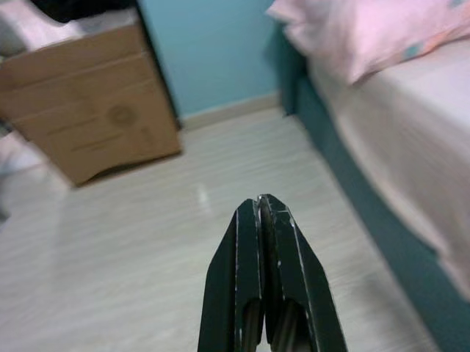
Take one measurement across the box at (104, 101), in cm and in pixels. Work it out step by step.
True size ~ 43.5 cm
Edge pixels: (18, 130), (162, 83)
Size in the image = sqrt((162 - 18)**2 + (130 - 83)**2) = 151 px
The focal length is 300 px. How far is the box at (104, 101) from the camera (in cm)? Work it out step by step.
Depth = focal length * true size / size in the image = 300 * 43.5 / 151 = 86.4 cm
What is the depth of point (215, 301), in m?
0.065
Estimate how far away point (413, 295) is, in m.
0.731
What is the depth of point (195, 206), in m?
0.970
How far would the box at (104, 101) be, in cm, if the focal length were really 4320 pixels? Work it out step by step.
Depth = focal length * true size / size in the image = 4320 * 43.5 / 151 = 1244.5 cm
